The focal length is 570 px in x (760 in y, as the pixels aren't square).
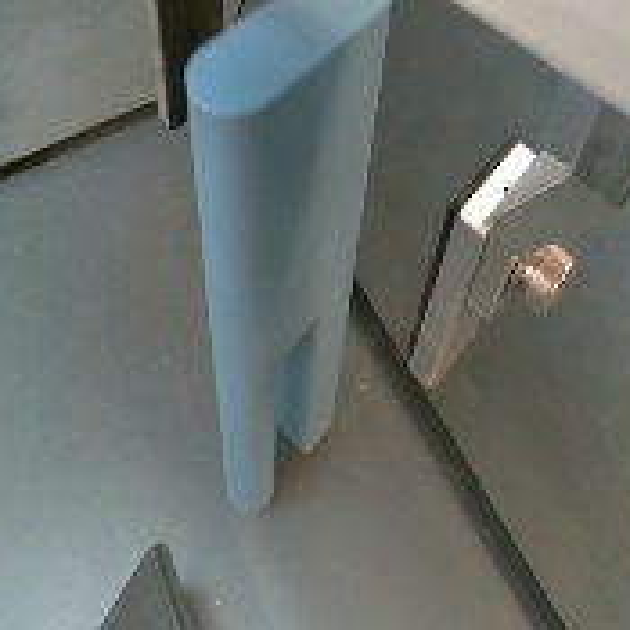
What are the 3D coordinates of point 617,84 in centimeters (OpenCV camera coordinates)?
(3.3, -1.9, 6.5)

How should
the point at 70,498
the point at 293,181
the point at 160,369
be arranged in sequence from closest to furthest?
the point at 293,181 < the point at 70,498 < the point at 160,369

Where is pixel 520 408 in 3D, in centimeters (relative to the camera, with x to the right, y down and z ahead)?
(7.9, 2.7, 22.5)

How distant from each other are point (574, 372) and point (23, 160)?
293 mm

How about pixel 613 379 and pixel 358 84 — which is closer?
pixel 358 84

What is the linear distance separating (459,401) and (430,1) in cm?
14.2

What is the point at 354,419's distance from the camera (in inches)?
9.94

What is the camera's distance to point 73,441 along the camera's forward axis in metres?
0.24

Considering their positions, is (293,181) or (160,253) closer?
(293,181)

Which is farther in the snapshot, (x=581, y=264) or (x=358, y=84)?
(x=581, y=264)

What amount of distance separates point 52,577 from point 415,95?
0.22m

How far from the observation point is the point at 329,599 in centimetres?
21.6

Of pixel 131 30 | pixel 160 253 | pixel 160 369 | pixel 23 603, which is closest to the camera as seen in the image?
pixel 23 603

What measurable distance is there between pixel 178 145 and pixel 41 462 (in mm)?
160

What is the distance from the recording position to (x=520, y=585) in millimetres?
224

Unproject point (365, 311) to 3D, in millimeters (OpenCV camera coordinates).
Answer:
(24, -1, 280)

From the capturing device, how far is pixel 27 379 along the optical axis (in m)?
0.25

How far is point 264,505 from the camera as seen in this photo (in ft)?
0.75

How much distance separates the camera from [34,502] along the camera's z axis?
22.2 cm

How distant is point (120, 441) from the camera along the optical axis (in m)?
0.24

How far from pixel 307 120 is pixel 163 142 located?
0.23 meters

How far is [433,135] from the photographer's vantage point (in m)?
0.26

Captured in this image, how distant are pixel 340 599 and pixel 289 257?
116 mm
